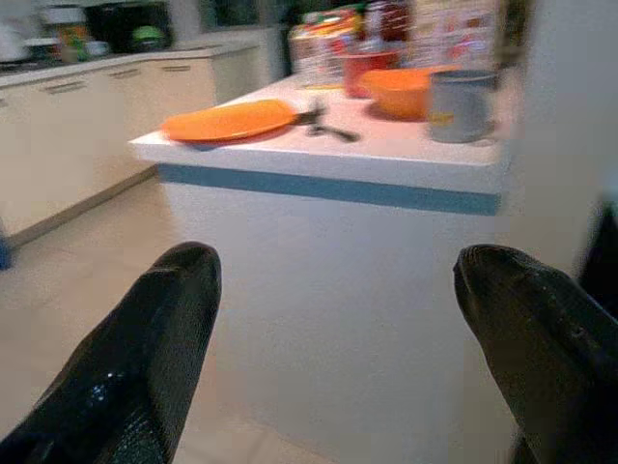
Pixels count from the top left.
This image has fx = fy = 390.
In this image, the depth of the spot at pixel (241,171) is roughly 59.3 cm.
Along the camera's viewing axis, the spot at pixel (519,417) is 7.8 cm out.
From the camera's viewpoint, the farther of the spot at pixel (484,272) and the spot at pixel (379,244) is the spot at pixel (379,244).
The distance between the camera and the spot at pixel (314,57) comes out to 89.3 cm.
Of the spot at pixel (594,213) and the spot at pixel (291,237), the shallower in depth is the spot at pixel (594,213).
